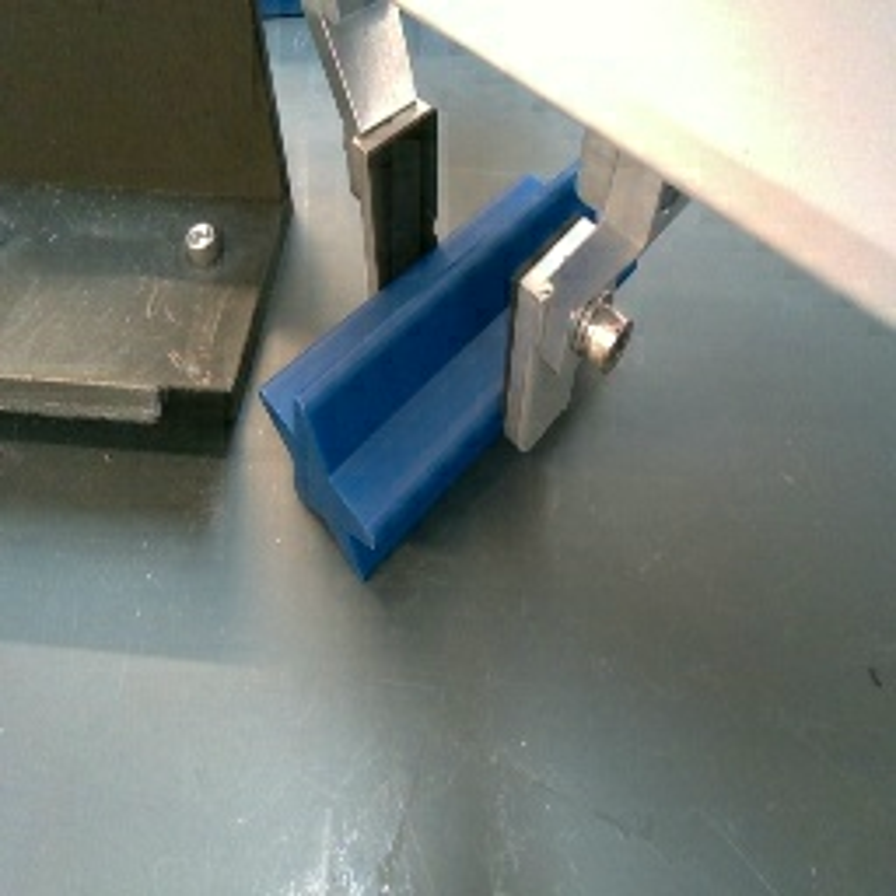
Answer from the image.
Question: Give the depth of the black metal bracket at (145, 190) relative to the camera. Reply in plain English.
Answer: Approximately 0.198 m.

